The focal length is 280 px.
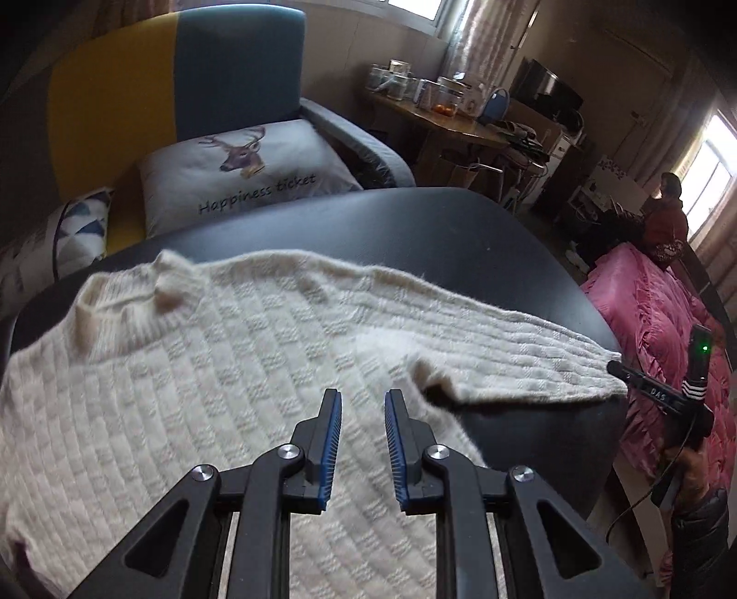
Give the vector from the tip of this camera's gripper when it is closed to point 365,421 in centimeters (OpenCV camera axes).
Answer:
(0.2, 3.8, 6.9)

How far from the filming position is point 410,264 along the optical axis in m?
0.338

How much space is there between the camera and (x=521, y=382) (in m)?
0.266

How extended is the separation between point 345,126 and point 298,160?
0.520 feet

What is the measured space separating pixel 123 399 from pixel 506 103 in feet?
6.809

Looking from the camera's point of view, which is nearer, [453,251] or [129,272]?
[129,272]

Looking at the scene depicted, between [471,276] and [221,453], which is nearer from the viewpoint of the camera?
[221,453]

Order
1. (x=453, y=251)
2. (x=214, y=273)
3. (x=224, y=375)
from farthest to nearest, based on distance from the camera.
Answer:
(x=453, y=251) > (x=214, y=273) > (x=224, y=375)

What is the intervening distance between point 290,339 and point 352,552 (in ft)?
0.573

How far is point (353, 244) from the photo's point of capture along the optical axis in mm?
335

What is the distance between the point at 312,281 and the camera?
0.267m

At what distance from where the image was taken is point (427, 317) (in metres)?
0.284

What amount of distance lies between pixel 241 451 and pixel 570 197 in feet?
8.740

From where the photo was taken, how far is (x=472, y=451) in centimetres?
20.4

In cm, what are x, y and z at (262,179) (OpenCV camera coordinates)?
(-22.1, -31.8, 54.6)

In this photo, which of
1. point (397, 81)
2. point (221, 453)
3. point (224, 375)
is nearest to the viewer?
point (221, 453)

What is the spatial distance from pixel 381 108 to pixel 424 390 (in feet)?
4.270

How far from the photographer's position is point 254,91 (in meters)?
0.546

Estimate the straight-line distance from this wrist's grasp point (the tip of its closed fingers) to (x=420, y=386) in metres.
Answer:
0.097

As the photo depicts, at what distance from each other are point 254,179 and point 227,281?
0.417 metres

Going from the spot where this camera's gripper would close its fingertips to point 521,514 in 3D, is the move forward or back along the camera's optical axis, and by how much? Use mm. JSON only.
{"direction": "back", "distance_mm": 81}

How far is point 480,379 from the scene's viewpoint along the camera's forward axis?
10.06 inches

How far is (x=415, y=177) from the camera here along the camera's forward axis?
982 millimetres

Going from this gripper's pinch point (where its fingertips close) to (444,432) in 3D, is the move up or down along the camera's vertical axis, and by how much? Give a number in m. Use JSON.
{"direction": "down", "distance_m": 0.053}

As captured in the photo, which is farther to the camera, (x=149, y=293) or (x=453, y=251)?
(x=453, y=251)

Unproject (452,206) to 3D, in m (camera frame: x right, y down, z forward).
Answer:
(0.160, -0.206, 0.458)

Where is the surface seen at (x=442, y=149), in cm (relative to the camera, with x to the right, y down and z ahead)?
(31.3, -67.5, 92.6)
